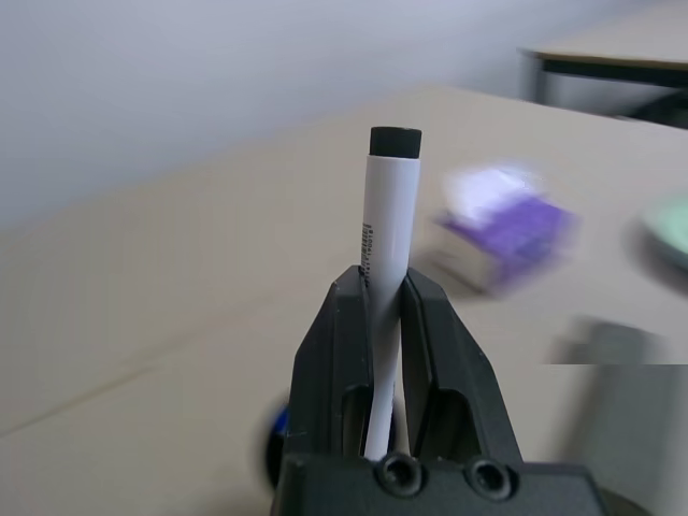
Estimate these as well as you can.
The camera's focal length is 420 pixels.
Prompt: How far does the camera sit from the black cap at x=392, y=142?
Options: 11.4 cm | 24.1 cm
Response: 11.4 cm

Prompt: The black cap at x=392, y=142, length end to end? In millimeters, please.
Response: 14 mm

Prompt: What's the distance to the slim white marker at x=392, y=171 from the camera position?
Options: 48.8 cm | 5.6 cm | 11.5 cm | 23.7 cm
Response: 11.5 cm

